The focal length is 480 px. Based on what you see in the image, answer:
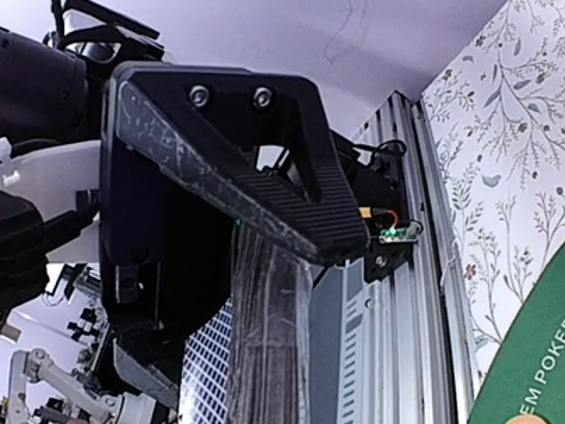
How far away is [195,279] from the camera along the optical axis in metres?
0.183

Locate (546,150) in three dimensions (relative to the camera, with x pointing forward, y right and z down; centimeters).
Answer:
(36.5, 22.6, -5.3)

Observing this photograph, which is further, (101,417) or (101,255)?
(101,417)

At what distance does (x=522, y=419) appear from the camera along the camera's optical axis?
264mm

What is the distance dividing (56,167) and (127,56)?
12.7 centimetres

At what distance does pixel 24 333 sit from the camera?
3.334 m

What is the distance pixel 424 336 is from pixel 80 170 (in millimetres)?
337

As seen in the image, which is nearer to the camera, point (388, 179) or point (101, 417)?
point (388, 179)

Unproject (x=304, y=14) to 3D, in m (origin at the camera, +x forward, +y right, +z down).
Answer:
(0.634, 0.032, -0.278)

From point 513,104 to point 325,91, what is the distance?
0.341 meters

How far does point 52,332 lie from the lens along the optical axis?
3.542m

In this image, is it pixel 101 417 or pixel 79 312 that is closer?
pixel 101 417

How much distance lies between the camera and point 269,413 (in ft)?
0.276

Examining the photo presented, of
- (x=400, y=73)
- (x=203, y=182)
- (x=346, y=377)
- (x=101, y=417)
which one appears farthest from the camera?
(x=101, y=417)

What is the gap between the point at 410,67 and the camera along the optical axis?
66.9 centimetres

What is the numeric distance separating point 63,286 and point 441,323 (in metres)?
3.623

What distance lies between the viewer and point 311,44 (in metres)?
0.665

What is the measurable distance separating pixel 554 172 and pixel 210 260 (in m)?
0.302

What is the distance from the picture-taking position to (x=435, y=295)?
416 millimetres

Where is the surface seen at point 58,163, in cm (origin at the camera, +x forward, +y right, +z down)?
(16.0, -8.1, -1.8)

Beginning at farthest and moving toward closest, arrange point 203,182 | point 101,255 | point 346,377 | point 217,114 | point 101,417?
point 101,417 > point 346,377 > point 101,255 > point 217,114 > point 203,182

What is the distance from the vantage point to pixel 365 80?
69.5cm

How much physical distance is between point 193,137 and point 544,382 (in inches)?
10.94
